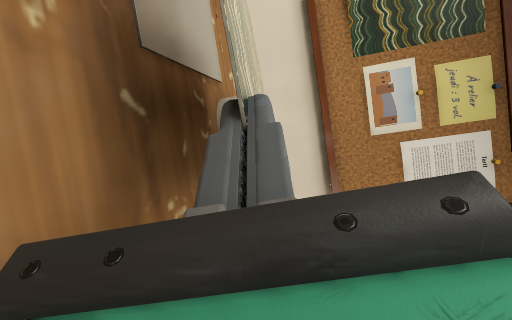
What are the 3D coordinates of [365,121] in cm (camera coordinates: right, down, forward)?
(21.0, -7.4, 56.7)

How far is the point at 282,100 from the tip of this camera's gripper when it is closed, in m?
0.47

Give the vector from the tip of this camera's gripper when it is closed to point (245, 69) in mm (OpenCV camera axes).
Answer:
(-2, -26, 11)

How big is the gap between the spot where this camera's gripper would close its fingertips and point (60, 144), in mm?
102

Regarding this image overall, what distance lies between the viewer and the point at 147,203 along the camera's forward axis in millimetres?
226

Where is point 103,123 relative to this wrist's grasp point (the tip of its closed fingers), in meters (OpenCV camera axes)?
(-0.095, 0.000, 0.040)

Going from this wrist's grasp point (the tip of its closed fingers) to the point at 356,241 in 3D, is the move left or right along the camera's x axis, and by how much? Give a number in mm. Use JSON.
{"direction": "right", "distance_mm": 22}

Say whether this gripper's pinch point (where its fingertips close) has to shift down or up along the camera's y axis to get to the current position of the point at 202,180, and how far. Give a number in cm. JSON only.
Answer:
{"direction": "down", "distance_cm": 3.0}

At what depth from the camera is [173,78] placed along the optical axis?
296mm

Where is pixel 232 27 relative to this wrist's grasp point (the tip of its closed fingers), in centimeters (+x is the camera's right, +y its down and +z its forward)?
(-0.8, -3.8, -1.4)

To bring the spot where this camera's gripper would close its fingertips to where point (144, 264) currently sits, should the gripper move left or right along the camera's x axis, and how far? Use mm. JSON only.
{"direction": "left", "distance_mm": 20}

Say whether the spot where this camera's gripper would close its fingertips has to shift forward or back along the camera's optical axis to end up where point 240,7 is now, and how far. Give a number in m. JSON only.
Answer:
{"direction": "forward", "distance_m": 0.055}

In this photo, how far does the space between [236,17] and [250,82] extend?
3.6 cm

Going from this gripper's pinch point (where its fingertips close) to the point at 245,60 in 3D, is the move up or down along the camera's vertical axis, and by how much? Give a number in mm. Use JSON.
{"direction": "up", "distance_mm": 34}

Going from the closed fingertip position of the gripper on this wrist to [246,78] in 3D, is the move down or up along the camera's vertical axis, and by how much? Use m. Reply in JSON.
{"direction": "up", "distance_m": 0.020}

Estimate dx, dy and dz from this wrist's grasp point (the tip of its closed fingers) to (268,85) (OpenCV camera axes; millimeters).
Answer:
(29, -129, 456)

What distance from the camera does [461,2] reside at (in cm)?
51.1

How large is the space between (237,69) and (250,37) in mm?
145

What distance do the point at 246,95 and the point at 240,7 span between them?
0.320ft

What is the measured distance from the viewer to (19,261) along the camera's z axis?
0.07 metres
